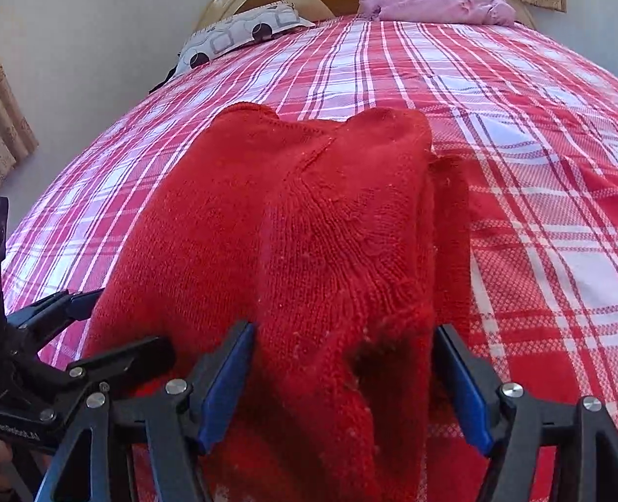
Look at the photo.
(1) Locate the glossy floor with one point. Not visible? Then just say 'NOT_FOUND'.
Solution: NOT_FOUND
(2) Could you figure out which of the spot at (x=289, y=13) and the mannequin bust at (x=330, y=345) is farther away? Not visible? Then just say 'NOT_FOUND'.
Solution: NOT_FOUND
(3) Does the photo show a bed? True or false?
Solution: true
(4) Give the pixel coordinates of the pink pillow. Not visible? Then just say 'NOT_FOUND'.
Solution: (x=433, y=0)
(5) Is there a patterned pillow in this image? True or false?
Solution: true
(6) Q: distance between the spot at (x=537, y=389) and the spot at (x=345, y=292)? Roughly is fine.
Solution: approx. 0.10 metres
